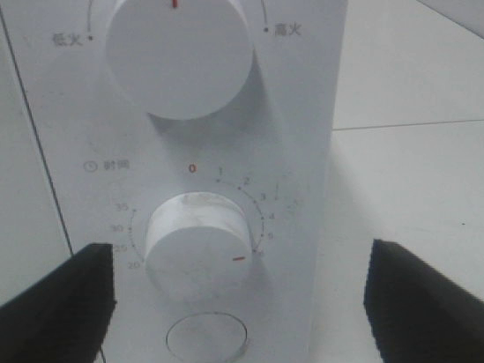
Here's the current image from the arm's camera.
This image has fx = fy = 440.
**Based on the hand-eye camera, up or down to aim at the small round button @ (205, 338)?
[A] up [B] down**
[B] down

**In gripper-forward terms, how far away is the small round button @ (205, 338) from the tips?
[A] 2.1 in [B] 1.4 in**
[A] 2.1 in

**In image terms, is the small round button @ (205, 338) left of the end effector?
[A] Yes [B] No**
[A] Yes

